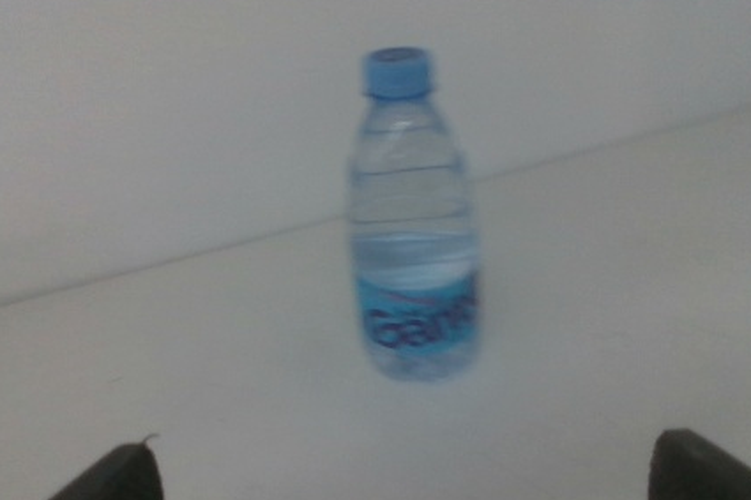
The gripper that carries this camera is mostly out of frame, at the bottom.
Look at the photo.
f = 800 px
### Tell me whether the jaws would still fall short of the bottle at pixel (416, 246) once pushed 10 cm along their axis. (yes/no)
Yes

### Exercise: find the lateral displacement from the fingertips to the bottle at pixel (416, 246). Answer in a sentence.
The arm's lateral step to align the jaws with the bottle at pixel (416, 246) is 0.014 m right.

